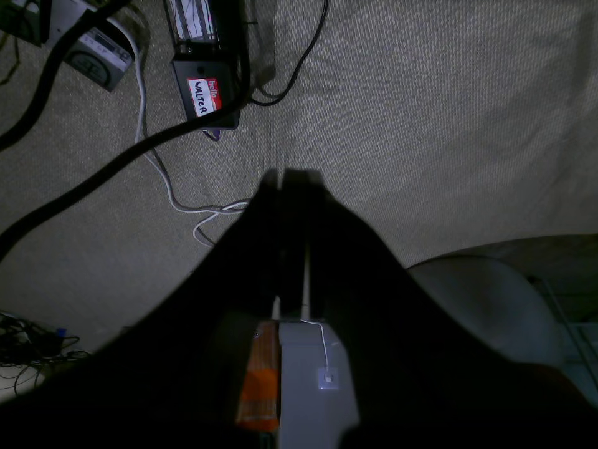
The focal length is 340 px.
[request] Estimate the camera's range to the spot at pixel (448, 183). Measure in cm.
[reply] 88.5 cm
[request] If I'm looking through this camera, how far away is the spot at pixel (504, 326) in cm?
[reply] 111.6 cm
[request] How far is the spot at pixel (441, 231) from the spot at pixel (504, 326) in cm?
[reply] 40.4 cm
